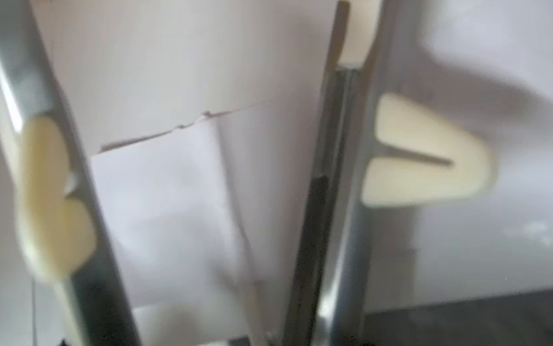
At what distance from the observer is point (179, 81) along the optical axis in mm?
124

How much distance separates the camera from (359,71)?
0.286 feet

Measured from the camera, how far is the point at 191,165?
125mm

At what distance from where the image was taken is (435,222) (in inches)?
4.04

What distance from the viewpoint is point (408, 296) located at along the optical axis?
0.345ft

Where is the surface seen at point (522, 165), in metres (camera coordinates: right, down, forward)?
(0.047, -0.002, 0.096)

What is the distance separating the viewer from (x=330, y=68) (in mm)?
91

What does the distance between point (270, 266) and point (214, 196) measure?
22 mm

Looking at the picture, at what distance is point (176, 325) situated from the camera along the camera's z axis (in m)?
0.129

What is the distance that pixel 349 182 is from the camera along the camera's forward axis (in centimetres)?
8.4

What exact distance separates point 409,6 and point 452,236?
4.5 cm

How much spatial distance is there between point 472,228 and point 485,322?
0.66 inches

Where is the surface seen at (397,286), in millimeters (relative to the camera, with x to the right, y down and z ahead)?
(25, 22, 106)

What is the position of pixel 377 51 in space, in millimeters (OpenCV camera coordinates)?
(19, -22, 87)

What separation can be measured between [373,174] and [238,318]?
0.058 metres

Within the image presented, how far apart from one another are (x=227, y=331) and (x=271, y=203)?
0.111 ft

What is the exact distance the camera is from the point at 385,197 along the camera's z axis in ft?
0.275
